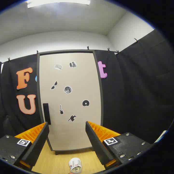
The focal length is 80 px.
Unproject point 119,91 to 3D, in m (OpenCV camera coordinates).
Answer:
(0.494, 0.066, 1.132)

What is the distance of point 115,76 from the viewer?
44.93 inches

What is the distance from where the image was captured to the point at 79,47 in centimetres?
119.8

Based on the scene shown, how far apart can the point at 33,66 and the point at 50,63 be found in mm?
643

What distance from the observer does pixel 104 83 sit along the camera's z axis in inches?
42.83

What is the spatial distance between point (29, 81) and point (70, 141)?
2.933 ft

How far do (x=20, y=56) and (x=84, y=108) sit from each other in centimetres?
129.1

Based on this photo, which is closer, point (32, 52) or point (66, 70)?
point (66, 70)

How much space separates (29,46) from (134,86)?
1.773m

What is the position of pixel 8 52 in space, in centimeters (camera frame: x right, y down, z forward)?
(-137.2, -81.0, 76.3)

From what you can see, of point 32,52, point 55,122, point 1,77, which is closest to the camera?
point 55,122

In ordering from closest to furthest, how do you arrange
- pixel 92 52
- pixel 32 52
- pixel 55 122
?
pixel 55 122 < pixel 92 52 < pixel 32 52

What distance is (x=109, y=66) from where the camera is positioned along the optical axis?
1.135 m

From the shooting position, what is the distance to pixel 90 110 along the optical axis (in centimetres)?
44.4

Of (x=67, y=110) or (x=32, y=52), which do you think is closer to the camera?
(x=67, y=110)

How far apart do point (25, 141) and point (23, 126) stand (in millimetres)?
1147

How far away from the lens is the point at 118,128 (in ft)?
3.511

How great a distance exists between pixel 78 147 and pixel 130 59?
1262 millimetres

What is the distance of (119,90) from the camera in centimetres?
113.4

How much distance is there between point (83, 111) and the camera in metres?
0.433

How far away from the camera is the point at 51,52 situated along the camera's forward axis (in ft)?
1.374

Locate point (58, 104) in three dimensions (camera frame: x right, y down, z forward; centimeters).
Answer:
(-15.3, 10.7, 40.1)

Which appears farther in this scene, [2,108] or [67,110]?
[2,108]
